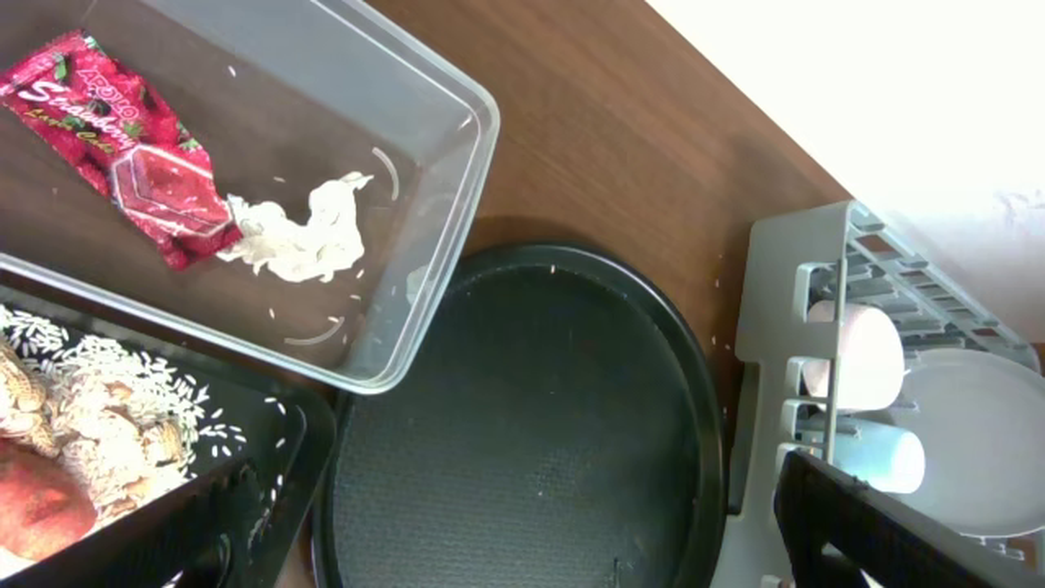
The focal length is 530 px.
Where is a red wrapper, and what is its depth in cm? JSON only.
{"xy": [88, 105], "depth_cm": 27.8}
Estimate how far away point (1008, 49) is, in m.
0.48
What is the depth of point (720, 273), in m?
0.55
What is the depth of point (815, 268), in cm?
51.1
